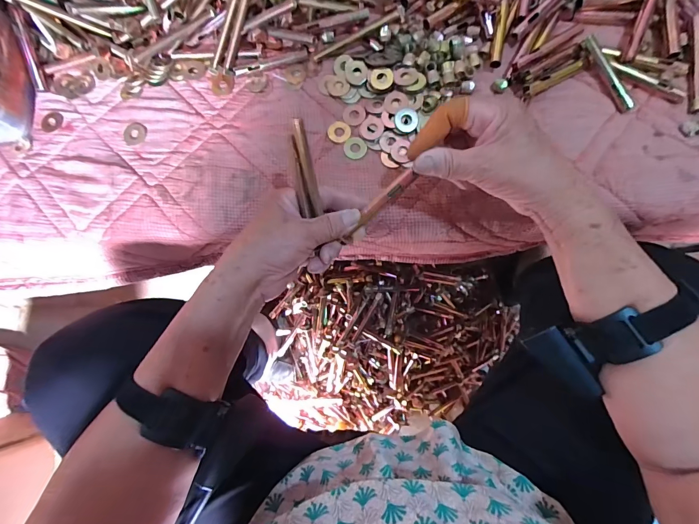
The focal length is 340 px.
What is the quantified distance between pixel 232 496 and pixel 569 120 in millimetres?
503

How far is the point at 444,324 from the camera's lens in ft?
2.13

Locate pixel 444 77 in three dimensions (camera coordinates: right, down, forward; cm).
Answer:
(9.6, -18.7, 34.9)

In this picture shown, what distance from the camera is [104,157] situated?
1.192 ft

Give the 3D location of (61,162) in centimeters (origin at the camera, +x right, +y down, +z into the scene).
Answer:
(-30.6, -10.6, 36.7)

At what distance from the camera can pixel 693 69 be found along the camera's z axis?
34.0cm

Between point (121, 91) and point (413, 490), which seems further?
point (121, 91)

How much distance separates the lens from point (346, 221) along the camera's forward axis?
11.87 inches

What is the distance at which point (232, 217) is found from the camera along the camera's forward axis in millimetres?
355

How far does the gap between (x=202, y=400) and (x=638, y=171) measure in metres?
0.44

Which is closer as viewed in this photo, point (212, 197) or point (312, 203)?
point (312, 203)

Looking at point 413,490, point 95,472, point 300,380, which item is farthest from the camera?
point 300,380

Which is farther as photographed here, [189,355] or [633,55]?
[633,55]

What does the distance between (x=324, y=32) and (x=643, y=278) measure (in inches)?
14.83

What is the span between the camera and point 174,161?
0.36 metres

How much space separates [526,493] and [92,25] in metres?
0.66

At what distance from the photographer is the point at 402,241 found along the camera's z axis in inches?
14.86

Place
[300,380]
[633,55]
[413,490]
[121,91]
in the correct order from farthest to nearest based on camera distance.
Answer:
[300,380] > [121,91] > [633,55] > [413,490]

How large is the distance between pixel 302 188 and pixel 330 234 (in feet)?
0.15

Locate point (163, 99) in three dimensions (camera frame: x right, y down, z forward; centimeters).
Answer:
(-20.5, -17.9, 37.8)

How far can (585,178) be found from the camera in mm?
336

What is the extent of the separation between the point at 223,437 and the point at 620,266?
334 mm

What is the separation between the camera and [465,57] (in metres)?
0.36
